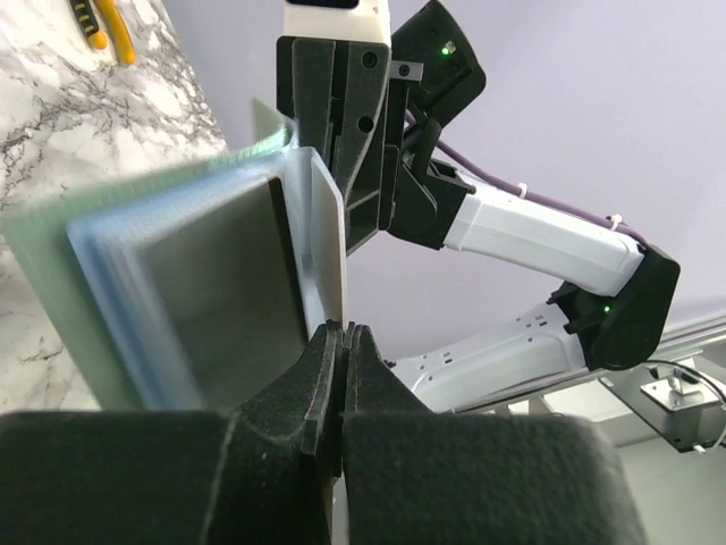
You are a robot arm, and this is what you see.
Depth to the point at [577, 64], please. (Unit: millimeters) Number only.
619
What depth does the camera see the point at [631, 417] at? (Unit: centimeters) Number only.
282
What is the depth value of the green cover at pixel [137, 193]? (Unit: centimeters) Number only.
13
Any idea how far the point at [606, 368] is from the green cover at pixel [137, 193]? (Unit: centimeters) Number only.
44
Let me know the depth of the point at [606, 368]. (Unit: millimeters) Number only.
429
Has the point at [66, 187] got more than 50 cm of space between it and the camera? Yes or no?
no
